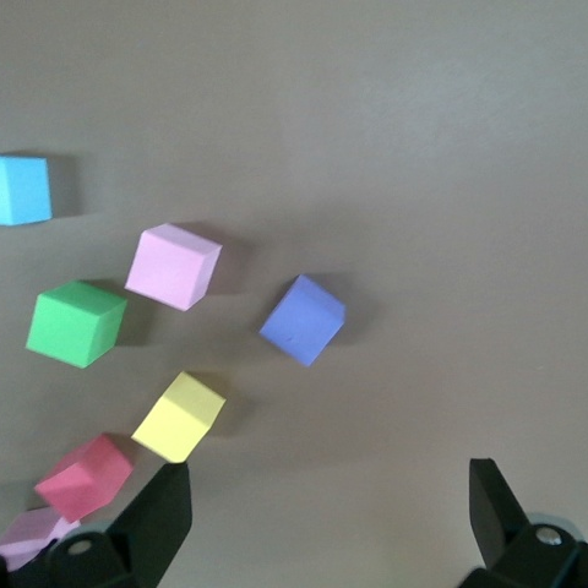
**What's the 3D distance the yellow cube at <183, 415> to the green cube at <77, 317>, in mm? Format: JSON**
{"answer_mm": 141}

**Give me the width of the green cube at <77, 317>, please. Measure in mm. Format: JSON**
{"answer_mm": 84}

**Width of the yellow cube at <183, 415> please. Measure in mm. Format: JSON**
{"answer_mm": 59}

